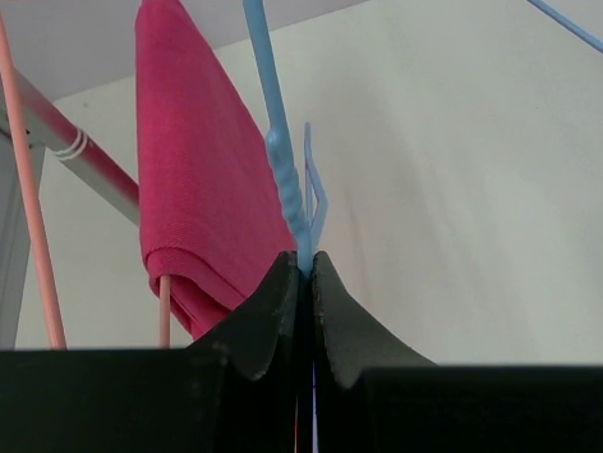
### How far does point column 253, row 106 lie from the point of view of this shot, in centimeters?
61.3 cm

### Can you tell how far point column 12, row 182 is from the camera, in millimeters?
719 mm

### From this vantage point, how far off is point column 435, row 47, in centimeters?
57.2 cm

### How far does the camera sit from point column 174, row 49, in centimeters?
33.0 cm

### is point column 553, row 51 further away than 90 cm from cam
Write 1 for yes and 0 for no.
0

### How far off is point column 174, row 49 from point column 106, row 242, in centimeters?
32.6 cm

